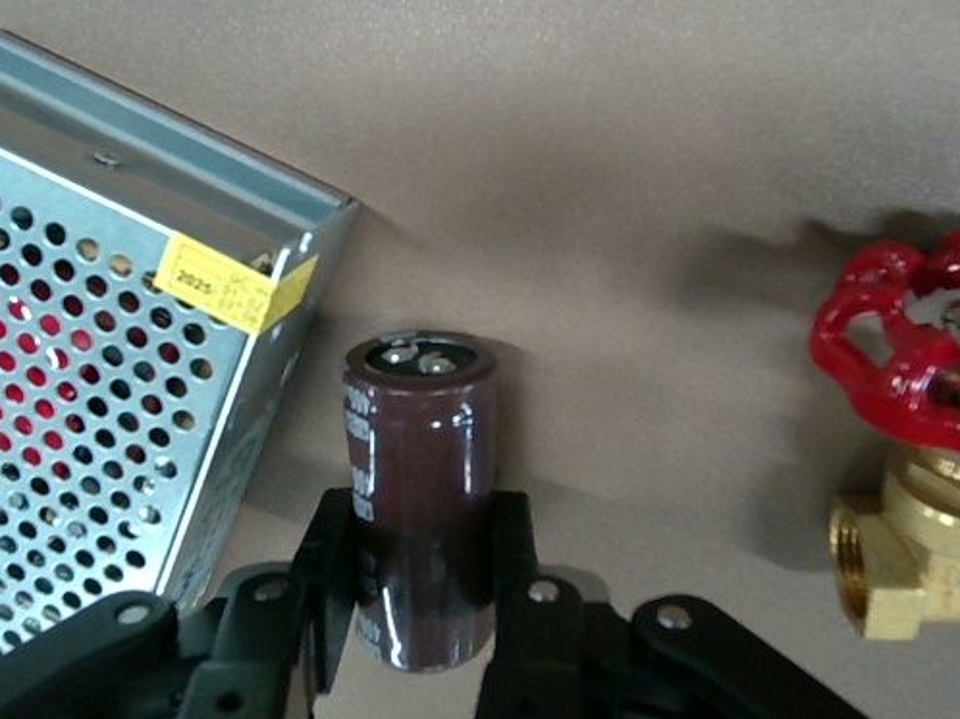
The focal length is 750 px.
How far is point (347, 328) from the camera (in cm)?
15.9
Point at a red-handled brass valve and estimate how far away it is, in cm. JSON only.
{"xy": [959, 423], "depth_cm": 10.1}
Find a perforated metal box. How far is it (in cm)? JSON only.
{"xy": [39, 423], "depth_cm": 13.1}
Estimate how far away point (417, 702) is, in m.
0.185
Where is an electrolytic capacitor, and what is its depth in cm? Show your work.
Position in the image: (417, 480)
Endpoints: (420, 330), (420, 671)
Apparent size = 671 - 330 = 341 px
True size ≈ 6.7 cm
Depth = focal length * true size / apparent size = 750 * 6.7 / 341 = 14.7 cm
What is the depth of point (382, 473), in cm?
13.8
